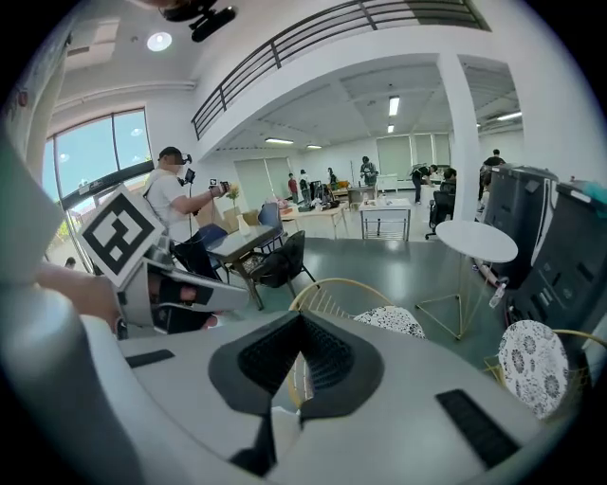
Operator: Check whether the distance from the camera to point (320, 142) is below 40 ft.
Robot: Yes.
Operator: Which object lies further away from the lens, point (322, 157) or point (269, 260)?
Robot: Point (322, 157).
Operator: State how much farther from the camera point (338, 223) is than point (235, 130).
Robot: ~4.8 ft.
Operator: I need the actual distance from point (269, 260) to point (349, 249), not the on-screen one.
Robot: ~4.7 ft.
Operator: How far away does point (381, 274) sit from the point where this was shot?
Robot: ~4.5 ft.
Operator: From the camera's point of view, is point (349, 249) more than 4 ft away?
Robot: Yes.
